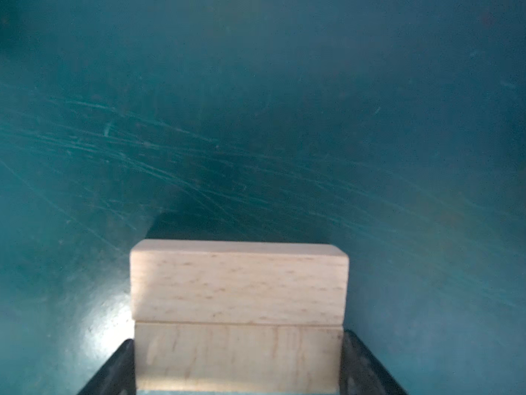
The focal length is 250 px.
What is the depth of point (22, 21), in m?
0.089
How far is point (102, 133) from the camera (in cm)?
9.4
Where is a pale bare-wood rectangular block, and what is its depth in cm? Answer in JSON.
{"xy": [189, 357], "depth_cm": 8.7}
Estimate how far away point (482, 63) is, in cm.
9.1
